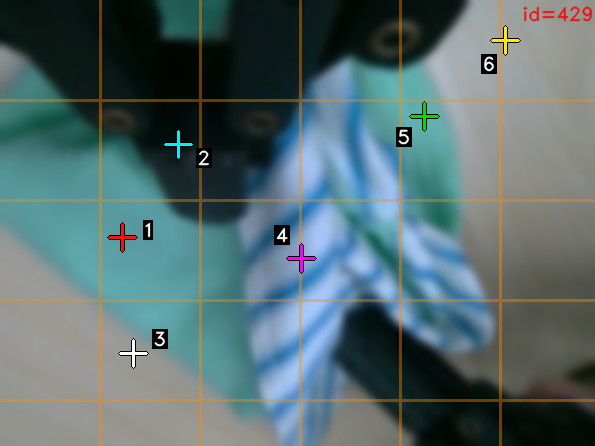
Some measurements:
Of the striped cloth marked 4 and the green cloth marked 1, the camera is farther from the green cloth.
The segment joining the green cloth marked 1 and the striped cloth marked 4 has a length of 7 cm.
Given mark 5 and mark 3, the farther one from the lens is mark 3.
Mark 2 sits 7 cm from the camera.
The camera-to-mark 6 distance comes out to 15 cm.
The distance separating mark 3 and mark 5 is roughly 16 cm.
